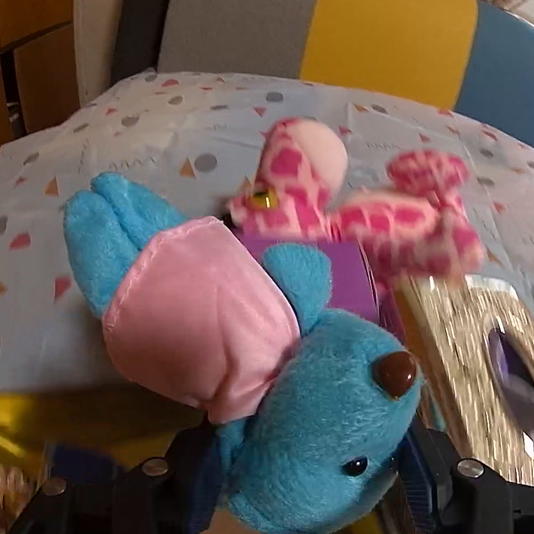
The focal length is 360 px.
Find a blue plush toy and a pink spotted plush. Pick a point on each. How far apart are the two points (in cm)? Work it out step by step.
Blue plush toy: pixel (312, 393), depth ≈ 8.5 cm
Pink spotted plush: pixel (418, 239), depth ≈ 23.5 cm
Offset in the image plane ≈ 9.9 cm
Depth offset = 23.5 - 8.5 = 15.0 cm
Distance = √(offset in the image plane² + depth offset²) = √(9.9² + 15.0²) = 18.0 cm
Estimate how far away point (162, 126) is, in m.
0.45
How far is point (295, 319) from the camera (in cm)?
10.4
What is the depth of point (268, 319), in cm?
9.9
